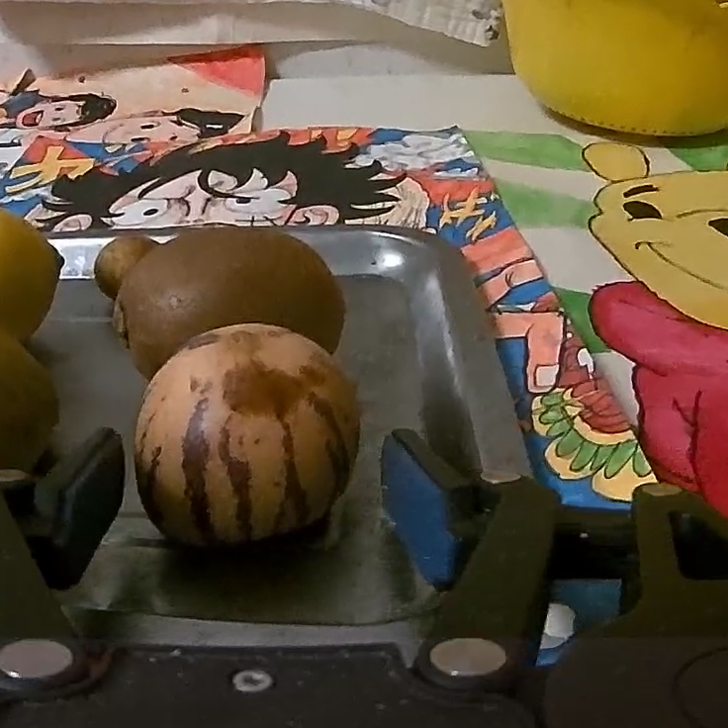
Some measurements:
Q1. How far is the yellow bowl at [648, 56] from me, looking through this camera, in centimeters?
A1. I'd estimate 35 centimeters.

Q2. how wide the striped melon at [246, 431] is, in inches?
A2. Around 2 inches, I'd say.

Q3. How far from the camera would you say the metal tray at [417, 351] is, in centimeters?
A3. 23 centimeters.

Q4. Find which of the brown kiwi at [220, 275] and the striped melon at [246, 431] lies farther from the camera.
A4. The brown kiwi is more distant.

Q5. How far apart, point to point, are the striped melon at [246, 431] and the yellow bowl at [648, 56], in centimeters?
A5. About 34 centimeters apart.

